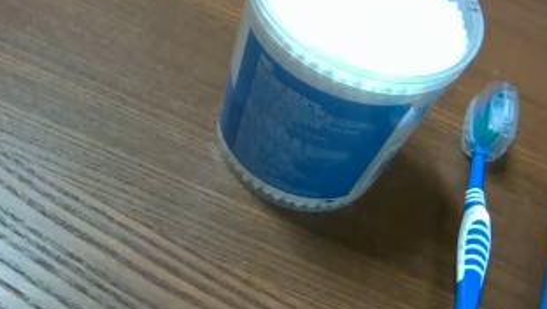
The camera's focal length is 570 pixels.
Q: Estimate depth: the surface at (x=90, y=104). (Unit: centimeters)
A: 24.5
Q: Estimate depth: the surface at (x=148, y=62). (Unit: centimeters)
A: 26.7
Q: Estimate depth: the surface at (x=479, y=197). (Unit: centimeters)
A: 25.0
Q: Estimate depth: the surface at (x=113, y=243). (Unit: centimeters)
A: 20.9
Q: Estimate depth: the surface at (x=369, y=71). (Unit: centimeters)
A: 17.9
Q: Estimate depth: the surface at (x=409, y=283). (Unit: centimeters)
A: 22.9
